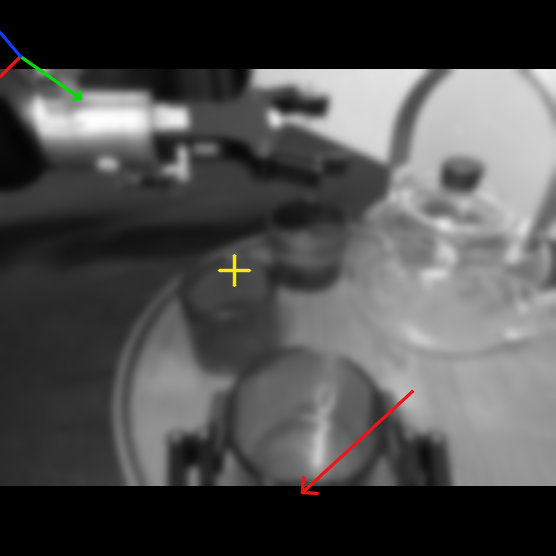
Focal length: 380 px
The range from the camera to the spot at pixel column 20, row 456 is 23 cm.
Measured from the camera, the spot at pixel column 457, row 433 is 22 cm away.
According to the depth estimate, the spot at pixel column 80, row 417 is 25 cm from the camera.
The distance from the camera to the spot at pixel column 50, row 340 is 31 cm.
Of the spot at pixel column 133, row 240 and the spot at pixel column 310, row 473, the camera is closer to the spot at pixel column 310, row 473.
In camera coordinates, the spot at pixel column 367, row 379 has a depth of 17 cm.
